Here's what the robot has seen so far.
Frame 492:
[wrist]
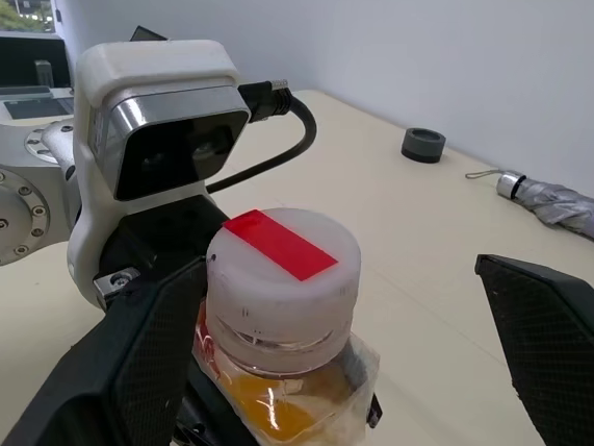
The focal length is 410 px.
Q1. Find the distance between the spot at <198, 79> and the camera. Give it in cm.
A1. Depth: 12.9 centimetres.

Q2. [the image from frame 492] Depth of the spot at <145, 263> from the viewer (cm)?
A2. Roughly 14.2 centimetres from the viewpoint.

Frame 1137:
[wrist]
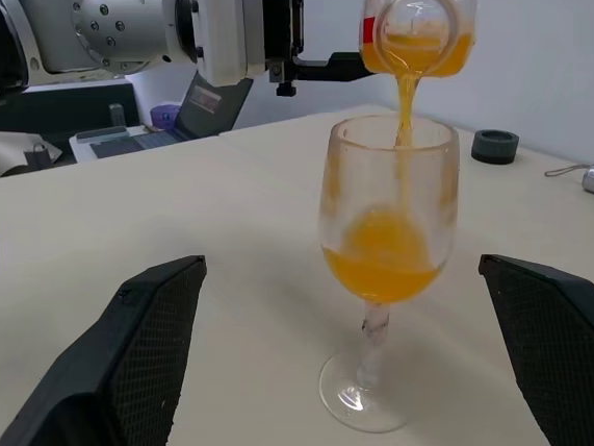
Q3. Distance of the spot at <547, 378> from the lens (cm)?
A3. Estimated at 7.5 centimetres.

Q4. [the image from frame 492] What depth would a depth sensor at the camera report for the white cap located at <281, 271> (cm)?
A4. Estimated at 10.2 centimetres.

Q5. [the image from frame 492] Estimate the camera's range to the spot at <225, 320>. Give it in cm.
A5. The depth is 10.5 centimetres.

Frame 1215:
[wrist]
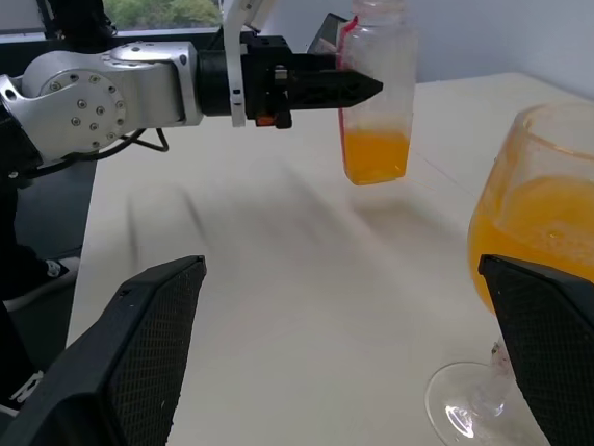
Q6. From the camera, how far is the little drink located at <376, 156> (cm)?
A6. The depth is 36.7 centimetres.

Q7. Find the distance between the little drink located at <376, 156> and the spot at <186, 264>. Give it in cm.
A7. Close to 29.6 centimetres.

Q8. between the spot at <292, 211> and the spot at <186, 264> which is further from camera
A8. Farther: the spot at <292, 211>

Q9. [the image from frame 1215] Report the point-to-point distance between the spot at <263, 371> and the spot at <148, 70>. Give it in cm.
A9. Estimated: 22.0 centimetres.

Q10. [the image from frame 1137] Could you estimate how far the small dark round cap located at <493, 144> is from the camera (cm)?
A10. 61.6 centimetres, roughly.

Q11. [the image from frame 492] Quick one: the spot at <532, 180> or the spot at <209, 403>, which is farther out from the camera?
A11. The spot at <532, 180> is deeper.

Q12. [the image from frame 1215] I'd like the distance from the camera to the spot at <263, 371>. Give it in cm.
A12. I'd say 26.2 centimetres.

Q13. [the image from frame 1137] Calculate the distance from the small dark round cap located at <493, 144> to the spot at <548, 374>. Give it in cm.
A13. I get 61.4 centimetres.

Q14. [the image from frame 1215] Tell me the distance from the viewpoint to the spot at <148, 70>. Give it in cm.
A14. Maybe 28.7 centimetres.

